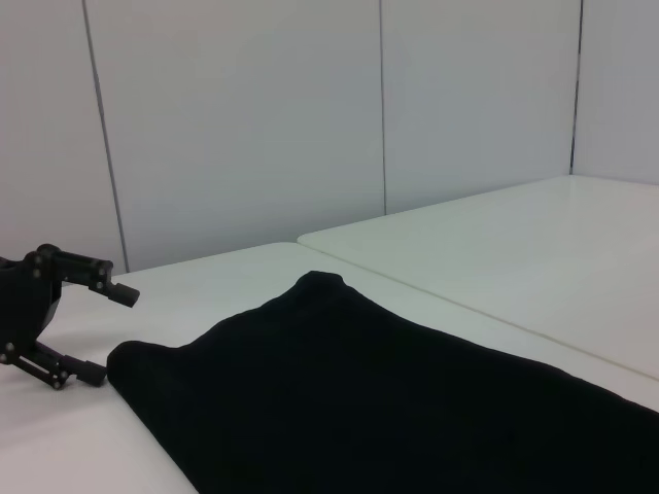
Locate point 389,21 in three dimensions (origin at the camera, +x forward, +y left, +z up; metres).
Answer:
(0.885, -0.076, 0.321)

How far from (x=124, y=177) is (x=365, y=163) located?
34.3 cm

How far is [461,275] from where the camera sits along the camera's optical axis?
65.3 cm

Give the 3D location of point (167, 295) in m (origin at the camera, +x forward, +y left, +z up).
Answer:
(0.641, 0.173, -0.049)

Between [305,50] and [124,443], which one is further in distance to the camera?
[305,50]

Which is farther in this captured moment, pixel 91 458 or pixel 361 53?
pixel 361 53

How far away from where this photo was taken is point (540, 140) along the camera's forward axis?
1.078 m

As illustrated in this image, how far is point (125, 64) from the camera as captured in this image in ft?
2.406

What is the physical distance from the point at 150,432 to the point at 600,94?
3.050ft

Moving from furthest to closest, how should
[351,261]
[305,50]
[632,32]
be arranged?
[632,32]
[305,50]
[351,261]

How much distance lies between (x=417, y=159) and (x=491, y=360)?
55.1 cm

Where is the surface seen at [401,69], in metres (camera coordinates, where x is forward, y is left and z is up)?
(0.913, -0.095, 0.261)

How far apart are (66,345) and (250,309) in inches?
6.20

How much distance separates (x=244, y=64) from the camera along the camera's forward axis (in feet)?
2.625

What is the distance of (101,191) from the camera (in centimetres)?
75.0

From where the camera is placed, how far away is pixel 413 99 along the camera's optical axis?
93.6 cm

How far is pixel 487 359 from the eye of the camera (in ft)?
1.523

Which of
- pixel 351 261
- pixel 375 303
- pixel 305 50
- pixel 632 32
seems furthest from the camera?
pixel 632 32

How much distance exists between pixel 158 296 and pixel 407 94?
0.494 m

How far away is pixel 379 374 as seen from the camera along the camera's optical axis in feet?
1.473

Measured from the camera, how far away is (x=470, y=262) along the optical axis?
68.9 centimetres

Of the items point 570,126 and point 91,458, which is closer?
point 91,458

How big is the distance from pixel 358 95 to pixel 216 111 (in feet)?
0.694
